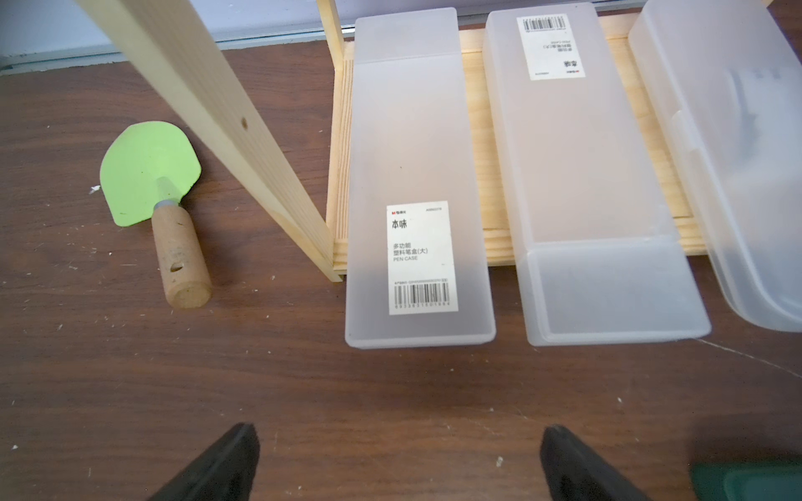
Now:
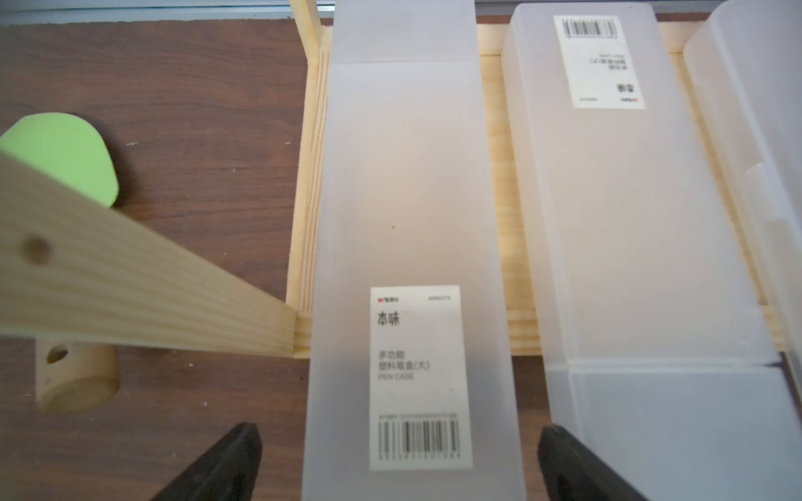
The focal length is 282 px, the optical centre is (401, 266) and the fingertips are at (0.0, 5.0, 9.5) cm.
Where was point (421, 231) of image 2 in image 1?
[421, 170]
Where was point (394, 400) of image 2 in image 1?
[405, 272]
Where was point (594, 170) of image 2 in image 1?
[546, 122]
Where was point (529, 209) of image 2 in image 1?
[501, 155]
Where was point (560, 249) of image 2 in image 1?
[521, 175]
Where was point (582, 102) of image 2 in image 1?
[537, 76]
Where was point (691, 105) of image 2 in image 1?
[634, 77]
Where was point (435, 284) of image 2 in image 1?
[430, 201]
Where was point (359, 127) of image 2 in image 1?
[375, 105]
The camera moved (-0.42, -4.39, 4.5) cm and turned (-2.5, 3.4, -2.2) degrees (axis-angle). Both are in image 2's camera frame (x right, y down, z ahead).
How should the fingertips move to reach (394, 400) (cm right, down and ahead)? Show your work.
Match in image 1: (405, 272)
Lens distortion: small
With the camera's turn undone = (405, 272) rotated by (2.5, -3.4, 2.2) degrees = (388, 260)
Disparity in y = 260 - 400 = -140 px
Pixels from centre = 260 - 266 = -6 px
Depth = (focal length * move down - pixels from centre * move ahead) / disparity = (282 * (-4.39) - (-6) * 4.5) / (-140) = (-1237.98 - (-27)) / (-140) = -1210.98 / (-140) = 8.6 cm
Right of the camera: about -0.2 cm
Down from the camera: about 3.8 cm
Offset = (right, down, depth) - fingertips = (-0.2, 3.8, 8.6) - (0.0, 5.0, 9.5) = (-0.2, -1.2, -0.9) cm
Between the fingers? maybe
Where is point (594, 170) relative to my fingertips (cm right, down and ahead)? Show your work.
Match in image 1: (546, 122)
Lens distortion: small
With the camera's turn undone = (546, 122) rotated by (2.5, -3.4, 2.2) degrees = (534, 116)
Disparity in x = 534 - 594 = -60 px
Pixels from centre = 534 - 401 = 133 px
Depth = (focal length * move right - pixels from centre * move ahead) / disparity = (282 * (-0.42) - 133 * 4.5) / (-60) = (-118.44 - 598.5) / (-60) = -716.94 / (-60) = 11.9 cm
Right of the camera: about 8.2 cm
Down from the camera: about -3.8 cm
Offset = (right, down, depth) - fingertips = (8.2, -3.8, 11.9) - (0.0, 5.0, 9.5) = (8.2, -8.8, 2.4) cm
Between the fingers? no
